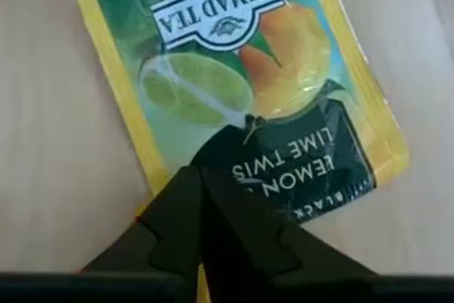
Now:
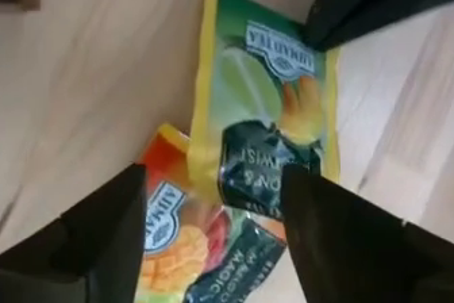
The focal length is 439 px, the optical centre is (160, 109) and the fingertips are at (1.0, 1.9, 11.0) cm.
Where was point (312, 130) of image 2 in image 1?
[312, 75]
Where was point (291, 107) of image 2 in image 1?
[265, 75]
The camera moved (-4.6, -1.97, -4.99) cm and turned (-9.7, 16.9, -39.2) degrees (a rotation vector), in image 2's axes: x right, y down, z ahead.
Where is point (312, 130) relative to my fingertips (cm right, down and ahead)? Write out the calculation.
In image 1: (312, 75)
Lens distortion: small
With the camera's turn undone = (312, 75) rotated by (9.7, -16.9, 39.2) degrees = (199, 66)
Shift in x = 199 − 312 = -113 px
Pixels from centre = 199 − 160 = 39 px
Depth = (focal length × move right − pixels from centre × move ahead) ÷ shift = (439 × (-4.6) − 39 × (-4.99)) ÷ (-113) = (-2019.4 − (-194.61)) ÷ (-113) = -1824.79 ÷ (-113) = 16.1 cm
Right of the camera = (x − centre x) × depth ÷ focal length = (312 − 160) × 16.1 ÷ 439 = 5.6 cm
Down from the camera = (y − centre y) × depth ÷ focal length = (130 − 109) × 16.1 ÷ 439 = 0.8 cm
From the fingertips = (right, down, depth) − fingertips = (5.6, 0.8, 16.1) − (1.0, 1.9, 11.0) = (4.6, -1.1, 5.1) cm
If I closed now, would that point be between the fingertips? no
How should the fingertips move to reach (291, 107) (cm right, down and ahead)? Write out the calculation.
In image 1: (265, 75)
Lens distortion: small
With the camera's turn undone = (265, 75) rotated by (9.7, -16.9, 39.2) degrees = (166, 37)
Shift in x = 166 − 291 = -125 px
Pixels from centre = 166 − 160 = 6 px
Depth = (focal length × move right − pixels from centre × move ahead) ÷ shift = (439 × (-4.6) − 6 × (-4.99)) ÷ (-125) = (-2019.4 − (-29.94)) ÷ (-125) = -1989.46 ÷ (-125) = 15.9 cm
Right of the camera = (x − centre x) × depth ÷ focal length = (291 − 160) × 15.9 ÷ 439 = 4.7 cm
Down from the camera = (y − centre y) × depth ÷ focal length = (107 − 109) × 15.9 ÷ 439 = -0.1 cm
From the fingertips = (right, down, depth) − fingertips = (4.7, -0.1, 15.9) − (1.0, 1.9, 11.0) = (3.7, -2.0, 4.9) cm
If I closed now, would that point be between the fingertips? no
